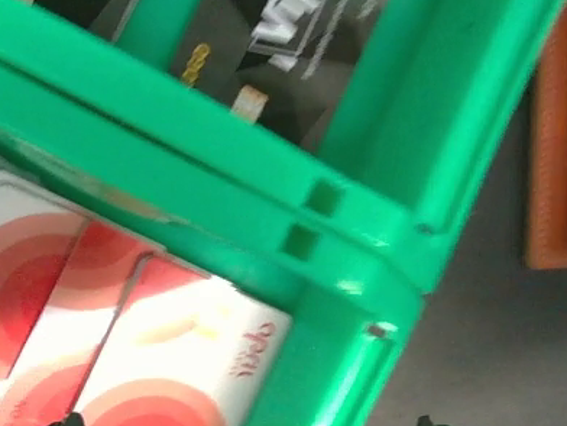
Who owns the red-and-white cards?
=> The photo can't tell us who owns them.
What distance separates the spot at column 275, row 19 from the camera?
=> 18.6 centimeters.
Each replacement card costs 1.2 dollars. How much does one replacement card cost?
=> 1.2 dollars
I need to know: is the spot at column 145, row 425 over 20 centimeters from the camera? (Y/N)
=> N.
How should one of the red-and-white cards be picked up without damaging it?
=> Grip it gently by its edges so it doesn't bend or get scratched.
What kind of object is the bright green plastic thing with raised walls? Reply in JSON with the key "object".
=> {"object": "storage tray"}
